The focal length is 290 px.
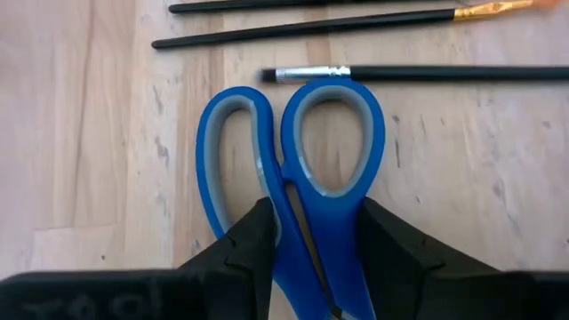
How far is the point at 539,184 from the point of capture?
0.101 meters

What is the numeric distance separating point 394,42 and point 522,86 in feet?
0.160

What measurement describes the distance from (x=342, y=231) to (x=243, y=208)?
40mm

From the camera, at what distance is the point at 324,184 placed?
11.0cm

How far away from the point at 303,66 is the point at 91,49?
0.323ft

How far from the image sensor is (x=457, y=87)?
0.349 ft

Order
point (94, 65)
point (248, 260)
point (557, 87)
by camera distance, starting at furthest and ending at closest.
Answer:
point (94, 65) > point (557, 87) > point (248, 260)

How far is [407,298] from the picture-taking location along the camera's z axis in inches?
2.61

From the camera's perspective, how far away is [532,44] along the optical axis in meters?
0.106

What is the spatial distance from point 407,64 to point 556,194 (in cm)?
7.0

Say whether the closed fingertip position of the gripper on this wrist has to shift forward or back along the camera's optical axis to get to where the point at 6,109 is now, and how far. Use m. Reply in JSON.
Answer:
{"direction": "forward", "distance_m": 0.023}

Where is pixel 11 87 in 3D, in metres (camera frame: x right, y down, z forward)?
(-0.128, -0.034, 0.133)

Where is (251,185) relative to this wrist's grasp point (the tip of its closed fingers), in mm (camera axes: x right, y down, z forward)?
(-24, -9, 6)

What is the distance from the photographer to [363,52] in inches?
4.50

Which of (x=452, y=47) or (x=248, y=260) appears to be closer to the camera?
(x=248, y=260)

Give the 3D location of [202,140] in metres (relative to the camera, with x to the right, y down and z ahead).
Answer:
(-0.032, -0.008, 0.112)

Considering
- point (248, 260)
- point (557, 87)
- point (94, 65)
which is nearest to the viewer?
point (248, 260)

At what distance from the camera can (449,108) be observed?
0.106m

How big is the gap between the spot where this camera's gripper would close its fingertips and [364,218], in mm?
23

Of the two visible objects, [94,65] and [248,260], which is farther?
[94,65]

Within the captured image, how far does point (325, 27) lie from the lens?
114 millimetres

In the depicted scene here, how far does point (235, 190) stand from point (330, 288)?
2.00 inches

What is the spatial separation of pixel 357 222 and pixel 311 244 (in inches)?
0.83

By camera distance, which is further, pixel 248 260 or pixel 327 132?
pixel 327 132

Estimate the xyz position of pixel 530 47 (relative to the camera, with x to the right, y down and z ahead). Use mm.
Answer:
(91, -42, 106)

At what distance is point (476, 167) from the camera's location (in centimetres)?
10.4

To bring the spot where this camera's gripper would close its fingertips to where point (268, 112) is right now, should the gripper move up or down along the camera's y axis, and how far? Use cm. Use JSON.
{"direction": "up", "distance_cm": 3.7}
